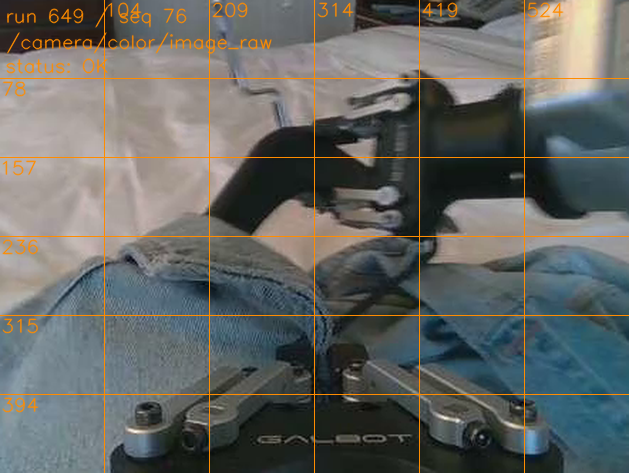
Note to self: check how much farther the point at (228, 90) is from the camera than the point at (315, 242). 52.8 cm
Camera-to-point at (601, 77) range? 18.8 cm
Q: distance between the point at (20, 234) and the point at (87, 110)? 42.5 cm
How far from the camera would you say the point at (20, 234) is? 56.7 cm
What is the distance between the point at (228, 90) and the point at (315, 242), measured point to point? 63.4 cm
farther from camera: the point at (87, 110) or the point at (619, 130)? the point at (87, 110)
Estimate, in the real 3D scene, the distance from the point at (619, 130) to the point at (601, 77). 2.1 cm
